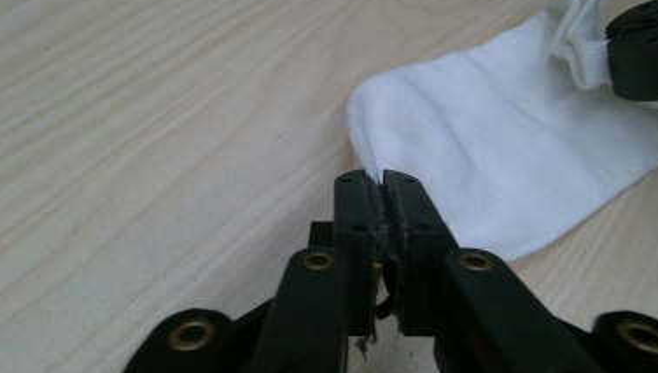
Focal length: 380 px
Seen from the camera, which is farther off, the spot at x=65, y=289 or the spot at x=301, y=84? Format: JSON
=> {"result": "spot at x=301, y=84"}
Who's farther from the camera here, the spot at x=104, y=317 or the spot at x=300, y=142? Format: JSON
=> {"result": "spot at x=300, y=142"}
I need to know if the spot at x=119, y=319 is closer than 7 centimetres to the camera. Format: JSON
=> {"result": false}
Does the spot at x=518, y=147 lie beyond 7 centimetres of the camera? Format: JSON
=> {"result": true}
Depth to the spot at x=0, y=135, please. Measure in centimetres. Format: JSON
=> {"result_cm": 13.1}
